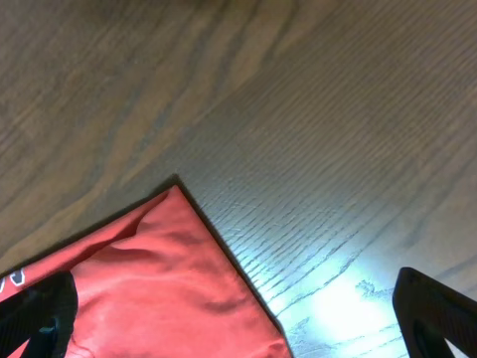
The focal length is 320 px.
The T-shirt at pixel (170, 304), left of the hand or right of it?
Left, that's it.

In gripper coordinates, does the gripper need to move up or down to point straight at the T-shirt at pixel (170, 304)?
Move down.

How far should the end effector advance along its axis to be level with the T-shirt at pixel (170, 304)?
125 millimetres along the approach axis.

